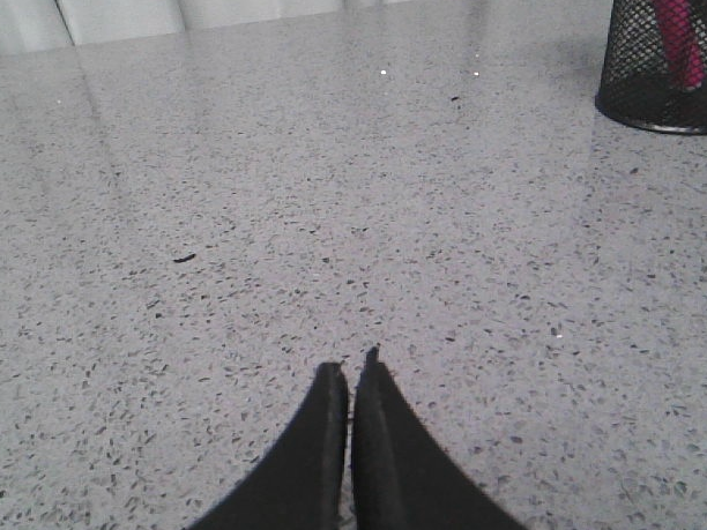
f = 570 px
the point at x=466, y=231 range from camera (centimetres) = 23.5
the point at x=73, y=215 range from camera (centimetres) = 27.6
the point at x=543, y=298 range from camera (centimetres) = 19.9
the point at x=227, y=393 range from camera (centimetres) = 17.8
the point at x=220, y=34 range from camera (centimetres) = 52.6
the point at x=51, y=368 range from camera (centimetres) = 19.3
